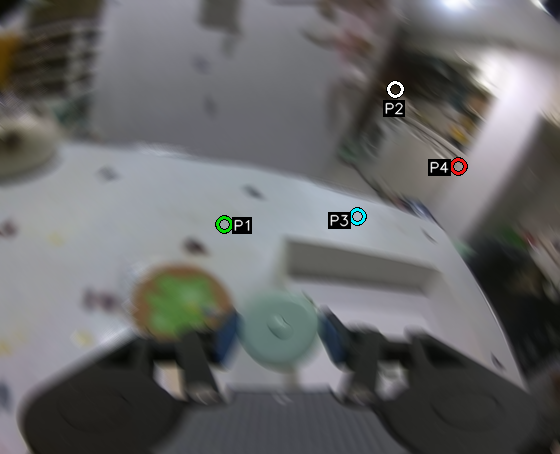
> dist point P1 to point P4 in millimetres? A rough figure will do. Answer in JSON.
{"value_mm": 1861}
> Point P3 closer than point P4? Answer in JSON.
{"value": true}
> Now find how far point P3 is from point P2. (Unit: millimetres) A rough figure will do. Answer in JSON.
{"value_mm": 3076}
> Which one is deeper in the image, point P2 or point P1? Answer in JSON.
{"value": "point P2"}
